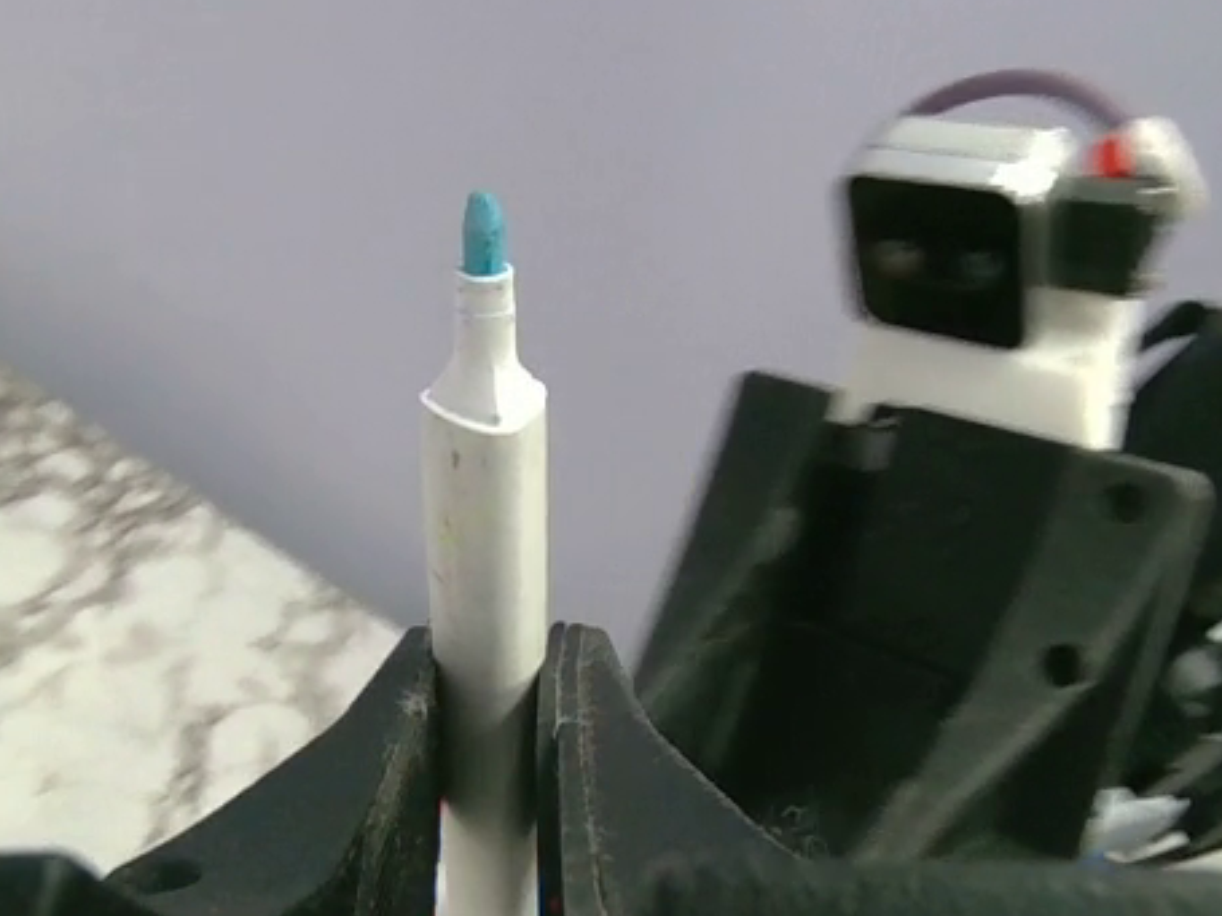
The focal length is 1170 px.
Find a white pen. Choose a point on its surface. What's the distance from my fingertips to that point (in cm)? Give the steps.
Where the fingertips would meet: pixel (499, 653), depth ~ 14.9 cm
White pen: pixel (484, 398), depth ~ 11.1 cm
Ahead = object depth - fingertip depth = 11.1 - 14.9 = -3.8 cm
Right of the fingertips ~ 0.0 cm
Down from the fingertips ~ -2.9 cm
Distance = sqrt(ahead**2 + right**2 + down**2) = sqrt((-3.8)**2 + 0.0**2 + (-2.9)**2) = 4.8 cm
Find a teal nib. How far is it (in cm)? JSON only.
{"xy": [484, 251], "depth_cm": 10.7}
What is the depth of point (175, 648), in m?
0.608
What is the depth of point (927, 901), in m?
0.034
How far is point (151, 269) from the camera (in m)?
0.696
